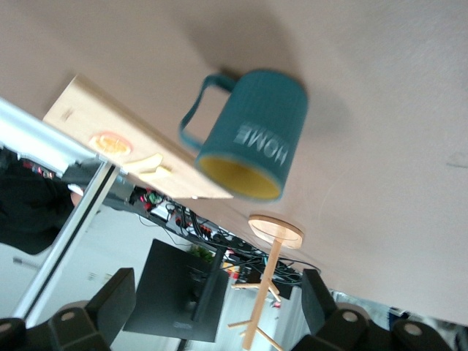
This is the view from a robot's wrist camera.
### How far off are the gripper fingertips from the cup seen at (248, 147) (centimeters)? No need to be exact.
Around 10 cm, I'd say.

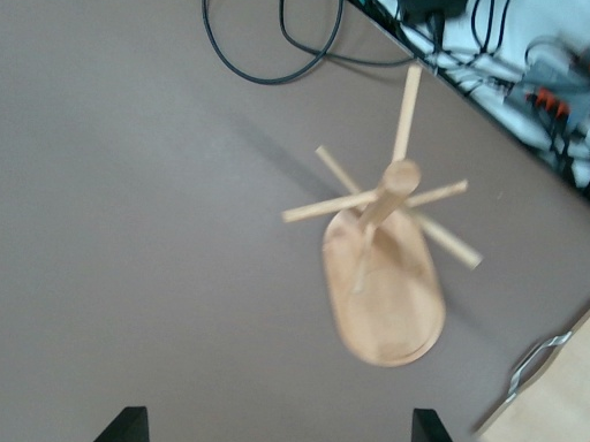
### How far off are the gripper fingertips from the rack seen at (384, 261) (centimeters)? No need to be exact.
Around 44 cm, I'd say.

